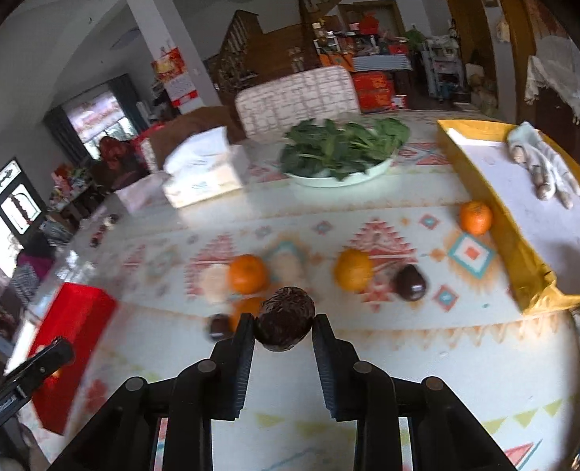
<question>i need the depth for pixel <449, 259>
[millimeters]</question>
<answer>178 mm</answer>
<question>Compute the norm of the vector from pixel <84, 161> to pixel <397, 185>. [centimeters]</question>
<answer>470.2 cm</answer>
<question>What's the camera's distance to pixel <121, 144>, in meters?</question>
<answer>2.807 m</answer>
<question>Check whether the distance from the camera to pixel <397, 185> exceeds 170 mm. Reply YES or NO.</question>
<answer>YES</answer>
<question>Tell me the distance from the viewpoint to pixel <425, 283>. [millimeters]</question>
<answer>152 mm</answer>
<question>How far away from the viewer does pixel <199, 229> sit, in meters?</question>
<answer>0.338 m</answer>
